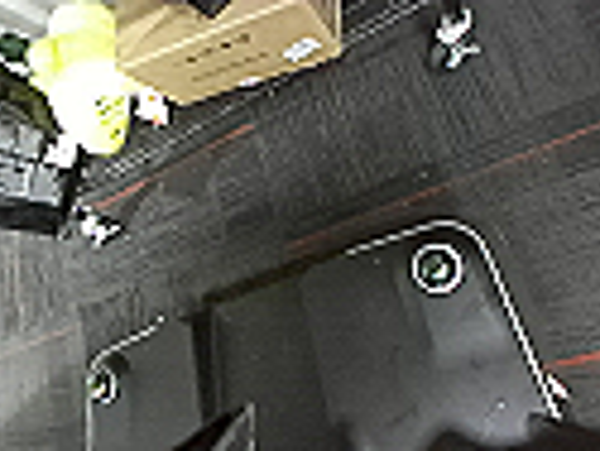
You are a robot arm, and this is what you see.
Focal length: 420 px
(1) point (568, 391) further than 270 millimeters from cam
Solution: yes
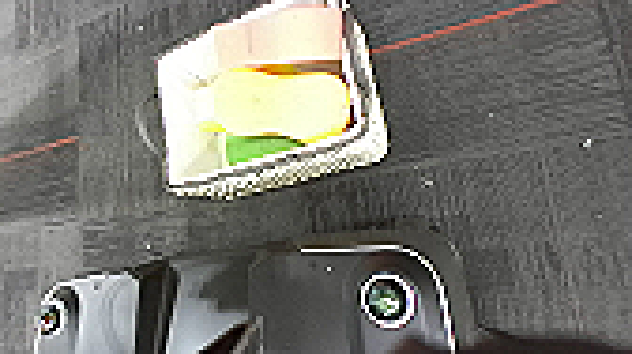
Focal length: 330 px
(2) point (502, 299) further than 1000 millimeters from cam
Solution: no
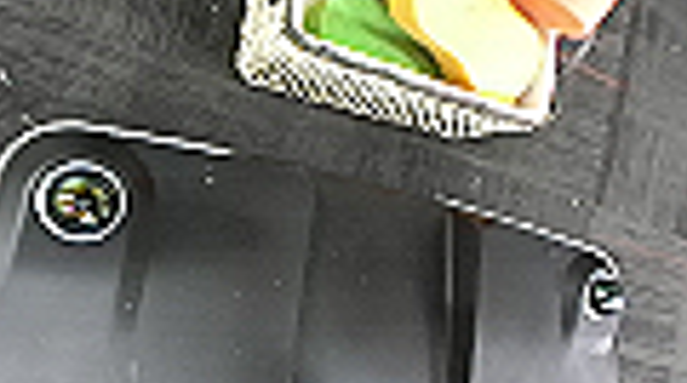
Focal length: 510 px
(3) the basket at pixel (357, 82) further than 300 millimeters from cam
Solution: yes
